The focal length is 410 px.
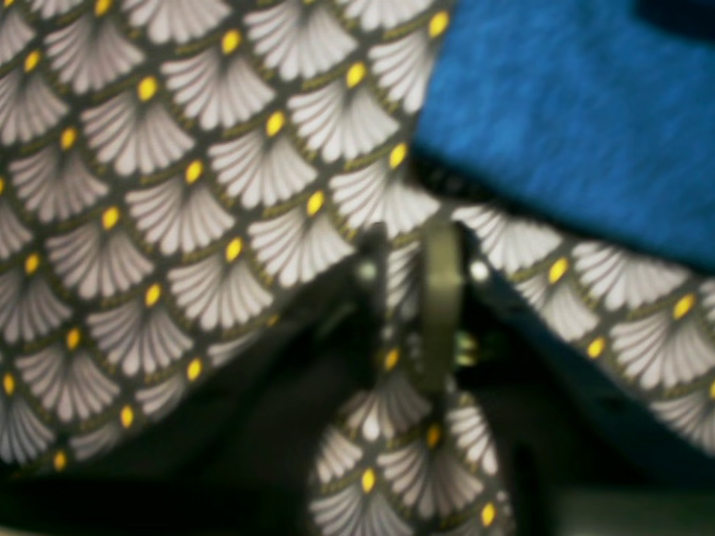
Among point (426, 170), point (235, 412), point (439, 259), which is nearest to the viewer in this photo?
point (235, 412)

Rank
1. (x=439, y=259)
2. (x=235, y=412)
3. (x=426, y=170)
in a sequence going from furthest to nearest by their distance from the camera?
1. (x=426, y=170)
2. (x=439, y=259)
3. (x=235, y=412)

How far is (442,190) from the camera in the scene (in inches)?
4.87

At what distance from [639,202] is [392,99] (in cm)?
8.0

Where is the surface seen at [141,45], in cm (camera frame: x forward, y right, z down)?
(13.2, -6.5, -6.8)

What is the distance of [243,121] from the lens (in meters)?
0.130

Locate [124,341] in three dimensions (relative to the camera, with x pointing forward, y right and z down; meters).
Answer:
(0.137, -0.073, 0.023)

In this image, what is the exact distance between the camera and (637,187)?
109mm

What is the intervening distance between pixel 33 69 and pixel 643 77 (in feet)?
0.605

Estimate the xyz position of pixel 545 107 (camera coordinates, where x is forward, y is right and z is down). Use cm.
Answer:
(11.1, 5.5, -4.7)

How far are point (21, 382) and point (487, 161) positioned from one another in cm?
16.0

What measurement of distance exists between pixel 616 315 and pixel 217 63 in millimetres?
144

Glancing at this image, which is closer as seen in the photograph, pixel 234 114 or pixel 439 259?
pixel 439 259

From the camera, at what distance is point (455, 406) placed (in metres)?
0.126

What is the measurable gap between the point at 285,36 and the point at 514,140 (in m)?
0.076

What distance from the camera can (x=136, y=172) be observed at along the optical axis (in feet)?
0.440

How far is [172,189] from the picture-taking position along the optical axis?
13.3cm

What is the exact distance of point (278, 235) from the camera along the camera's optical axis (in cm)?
13.1

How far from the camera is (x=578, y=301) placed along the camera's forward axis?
0.117 metres

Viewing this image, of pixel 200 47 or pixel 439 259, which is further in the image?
pixel 200 47

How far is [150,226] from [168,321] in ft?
0.098

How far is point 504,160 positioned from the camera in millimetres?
110
